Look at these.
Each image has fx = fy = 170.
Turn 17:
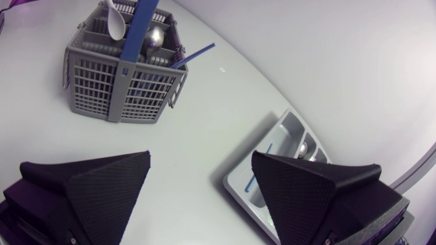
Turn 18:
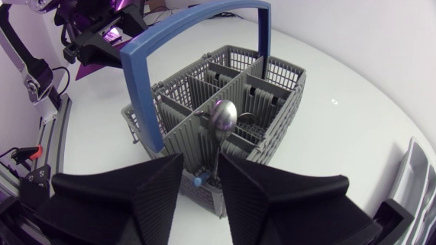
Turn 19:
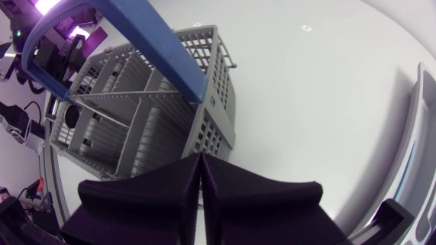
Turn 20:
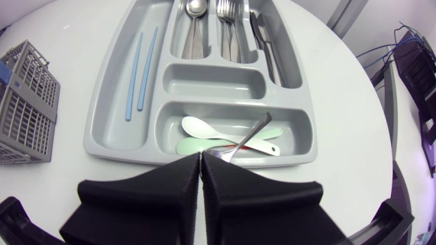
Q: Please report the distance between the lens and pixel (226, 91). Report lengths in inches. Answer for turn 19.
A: 7.4 inches
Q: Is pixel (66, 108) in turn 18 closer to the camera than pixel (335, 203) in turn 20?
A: no
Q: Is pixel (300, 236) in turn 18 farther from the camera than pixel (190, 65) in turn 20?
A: no
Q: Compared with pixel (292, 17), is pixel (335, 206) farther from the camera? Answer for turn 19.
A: no
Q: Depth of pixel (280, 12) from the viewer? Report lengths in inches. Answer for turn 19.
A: 11.6 inches
